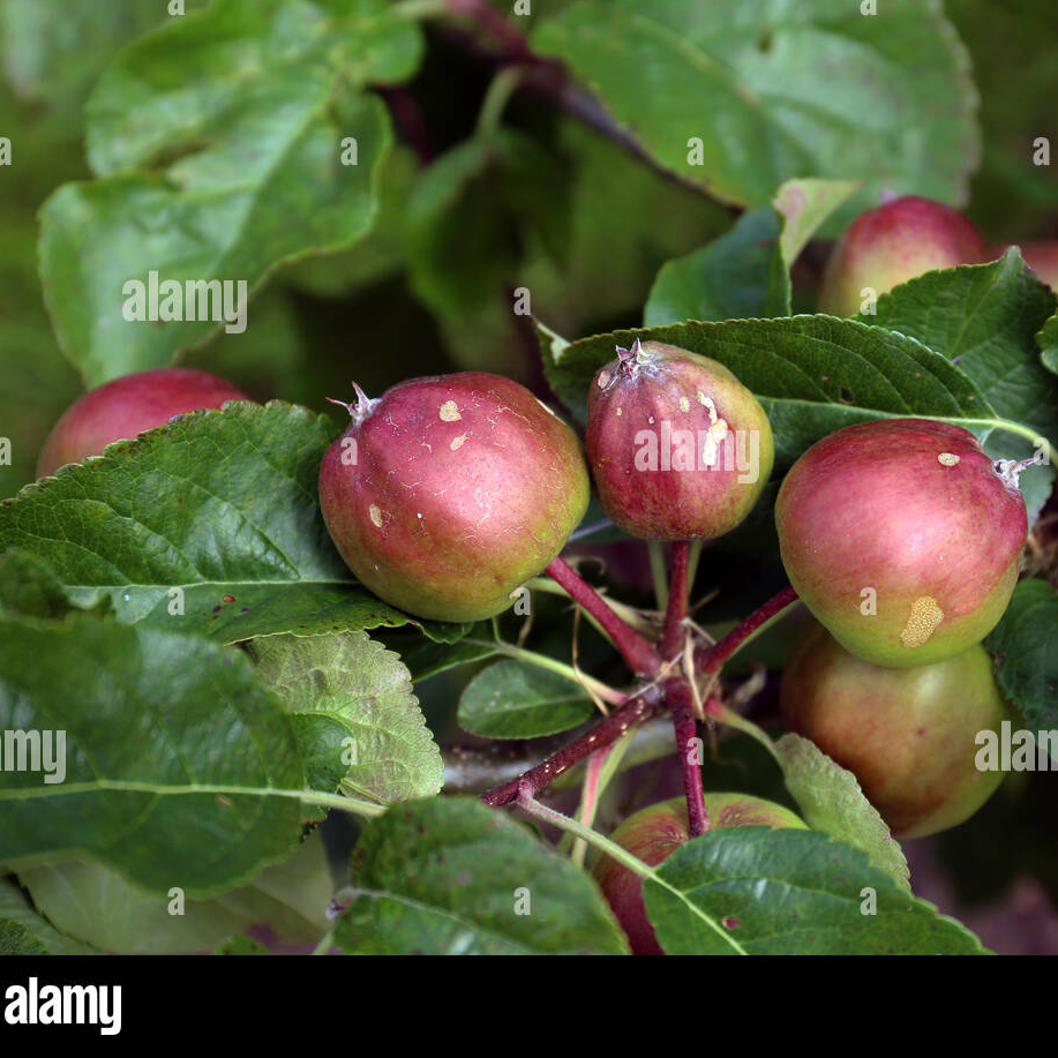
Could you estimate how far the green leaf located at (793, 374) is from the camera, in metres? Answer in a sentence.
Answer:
From where the picture was taken, the green leaf located at (793, 374) is about 0.259m away.
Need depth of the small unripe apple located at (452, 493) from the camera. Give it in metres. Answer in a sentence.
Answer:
The estimated depth of the small unripe apple located at (452, 493) from the camera is 0.234m.
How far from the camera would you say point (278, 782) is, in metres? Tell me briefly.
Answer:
The z-distance from the camera to point (278, 782) is 0.230m.
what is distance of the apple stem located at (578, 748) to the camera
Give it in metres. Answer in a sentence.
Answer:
As far as I can tell, the apple stem located at (578, 748) is 0.253m from the camera.
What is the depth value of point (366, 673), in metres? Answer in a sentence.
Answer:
Relative to the camera, point (366, 673) sits at a depth of 0.252m.
